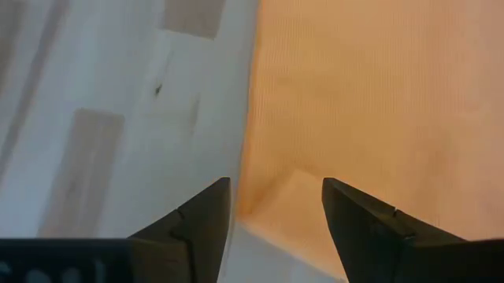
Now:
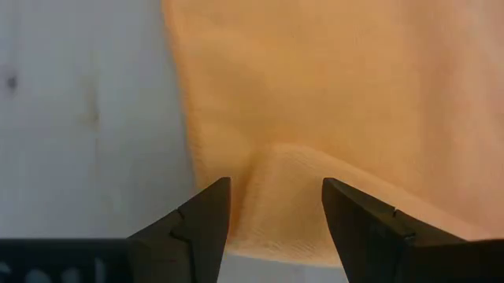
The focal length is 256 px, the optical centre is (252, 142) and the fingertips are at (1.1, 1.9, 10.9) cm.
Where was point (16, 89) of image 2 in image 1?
[158, 94]
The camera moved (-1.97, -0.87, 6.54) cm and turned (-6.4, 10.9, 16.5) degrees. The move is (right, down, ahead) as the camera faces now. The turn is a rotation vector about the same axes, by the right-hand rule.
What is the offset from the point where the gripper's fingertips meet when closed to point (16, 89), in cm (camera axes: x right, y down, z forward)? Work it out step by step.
Match in image 1: (158, 94)
Lens distortion: small
With the camera's turn undone = (158, 94) rotated by (6.4, -10.9, -16.5) degrees = (79, 98)
Shift in x = 79 - 16 = 63 px
Pixels from centre = 79 - 252 = -173 px
Depth = (focal length · move right - pixels from centre · move ahead) / shift = (256 · (-1.97) - (-173) · 6.54) / 63 = (-504.32 - (-1131.42)) / 63 = 627.1 / 63 = 10.0 cm
Right of the camera = (x - centre x) · depth / focal length = (16 - 252) · 10.0 / 256 = -9.2 cm
Down from the camera = (y - centre y) · depth / focal length = (89 - 142) · 10.0 / 256 = -2.1 cm
From the fingertips = (right, down, depth) - fingertips = (-9.2, -2.1, 10.0) - (1.1, 1.9, 10.9) = (-10.3, -4.0, -0.9) cm
Would the fingertips close on that exact spot? no
